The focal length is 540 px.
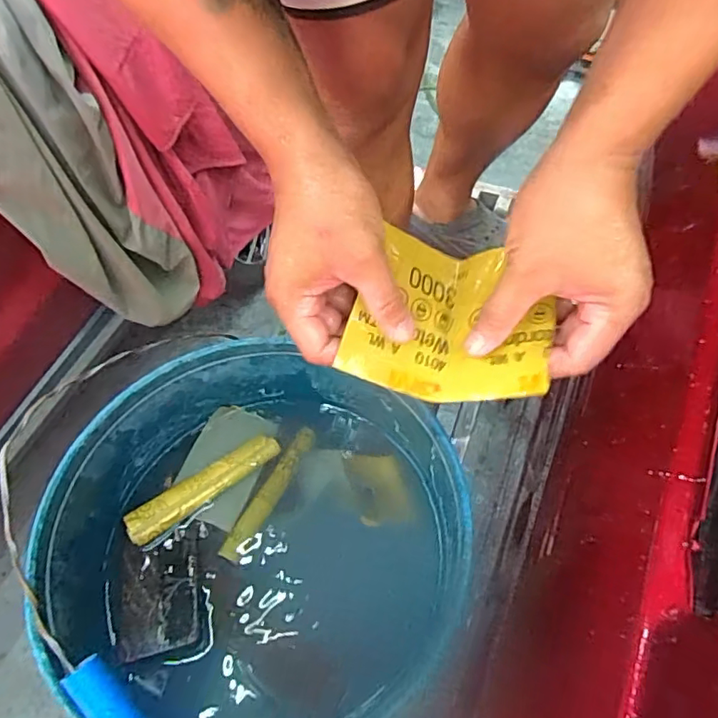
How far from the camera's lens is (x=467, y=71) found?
0.58 metres

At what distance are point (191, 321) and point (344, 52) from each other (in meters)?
1.51

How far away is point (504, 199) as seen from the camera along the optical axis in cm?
100.7

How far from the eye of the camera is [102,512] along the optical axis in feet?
1.52

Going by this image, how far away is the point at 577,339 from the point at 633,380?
0.15 m

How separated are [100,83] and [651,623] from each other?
1046 mm

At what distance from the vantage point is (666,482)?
13.55 inches

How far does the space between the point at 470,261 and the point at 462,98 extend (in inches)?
12.64

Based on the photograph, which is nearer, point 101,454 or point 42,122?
point 101,454

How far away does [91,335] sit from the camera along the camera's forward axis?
119.6 cm

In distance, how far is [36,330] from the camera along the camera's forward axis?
105.5 cm

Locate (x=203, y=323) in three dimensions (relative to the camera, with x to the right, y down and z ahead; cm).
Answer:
(-51.7, -11.8, 180.4)

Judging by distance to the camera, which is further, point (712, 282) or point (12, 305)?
point (12, 305)

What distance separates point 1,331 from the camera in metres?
0.99

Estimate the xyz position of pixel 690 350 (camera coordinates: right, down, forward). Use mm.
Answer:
(240, -6, 393)

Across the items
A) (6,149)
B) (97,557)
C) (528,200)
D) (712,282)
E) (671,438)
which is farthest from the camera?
(6,149)

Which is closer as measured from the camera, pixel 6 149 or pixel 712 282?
pixel 712 282

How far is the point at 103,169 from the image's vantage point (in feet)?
3.25

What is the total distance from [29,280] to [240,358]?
2.576ft

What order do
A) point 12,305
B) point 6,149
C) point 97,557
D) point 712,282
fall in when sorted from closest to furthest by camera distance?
point 712,282
point 97,557
point 6,149
point 12,305

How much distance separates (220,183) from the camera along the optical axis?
4.246 ft

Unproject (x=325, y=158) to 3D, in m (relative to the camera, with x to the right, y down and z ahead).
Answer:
(-0.020, -0.116, 0.313)

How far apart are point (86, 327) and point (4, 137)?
1.466ft
